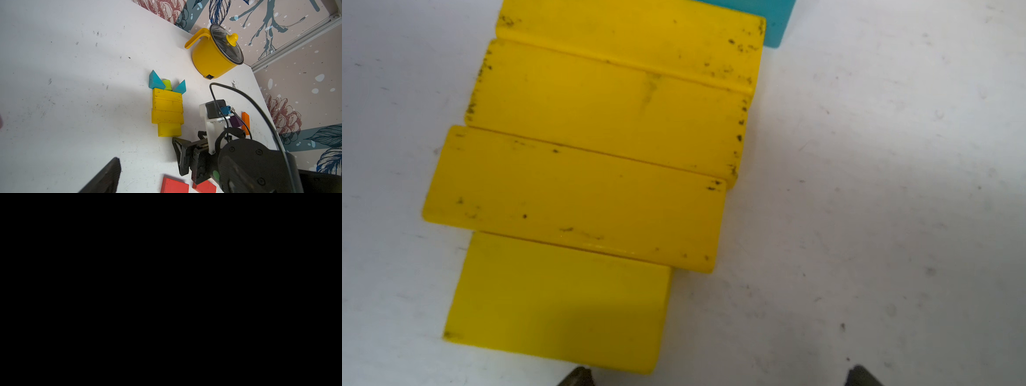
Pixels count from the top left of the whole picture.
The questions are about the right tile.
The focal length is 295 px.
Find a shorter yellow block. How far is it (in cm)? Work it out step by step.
Position in the image: (556, 302)
Endpoints: (458, 285), (664, 321)
Apparent size = sqrt((664 - 458)^2 + (321 - 285)^2) = 209 px
Real size: about 6.1 cm
Distance = focal length * real size / apparent size = 295 * 6.1 / 209 = 8.6 cm
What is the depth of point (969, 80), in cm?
13.0
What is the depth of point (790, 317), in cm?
10.7
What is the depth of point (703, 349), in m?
0.10
